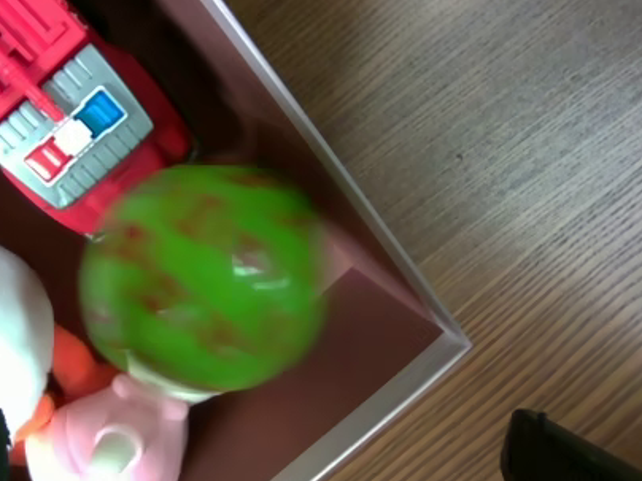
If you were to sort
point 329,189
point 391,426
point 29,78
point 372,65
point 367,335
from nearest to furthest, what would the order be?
point 29,78 → point 329,189 → point 367,335 → point 372,65 → point 391,426

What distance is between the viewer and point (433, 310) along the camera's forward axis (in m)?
0.168

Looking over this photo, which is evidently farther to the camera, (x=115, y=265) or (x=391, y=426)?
(x=391, y=426)

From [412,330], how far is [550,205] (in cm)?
13.5

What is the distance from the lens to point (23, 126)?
0.425ft

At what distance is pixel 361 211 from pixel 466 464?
218 mm

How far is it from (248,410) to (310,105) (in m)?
0.132

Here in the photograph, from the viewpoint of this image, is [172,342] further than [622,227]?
No

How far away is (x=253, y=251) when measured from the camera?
135 millimetres

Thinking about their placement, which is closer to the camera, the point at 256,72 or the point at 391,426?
the point at 256,72

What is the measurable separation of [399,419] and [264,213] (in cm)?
18.4

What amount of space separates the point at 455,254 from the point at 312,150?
0.494ft

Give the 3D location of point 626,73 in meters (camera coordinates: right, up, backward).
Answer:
(0.149, 0.082, -0.274)

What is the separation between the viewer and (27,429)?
0.171 metres

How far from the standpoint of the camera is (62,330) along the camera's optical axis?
19.0cm

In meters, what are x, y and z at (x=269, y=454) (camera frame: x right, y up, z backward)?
(-0.018, -0.075, -0.178)

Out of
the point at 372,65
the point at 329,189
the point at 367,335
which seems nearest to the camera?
the point at 329,189

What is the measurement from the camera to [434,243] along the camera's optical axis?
10.34 inches

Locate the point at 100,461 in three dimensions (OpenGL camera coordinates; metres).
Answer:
(-0.075, -0.075, -0.165)

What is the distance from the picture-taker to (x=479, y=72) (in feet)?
0.815

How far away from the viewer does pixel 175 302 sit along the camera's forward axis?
0.436ft

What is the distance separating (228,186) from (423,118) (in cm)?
13.3

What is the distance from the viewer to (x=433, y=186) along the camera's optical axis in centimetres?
25.5
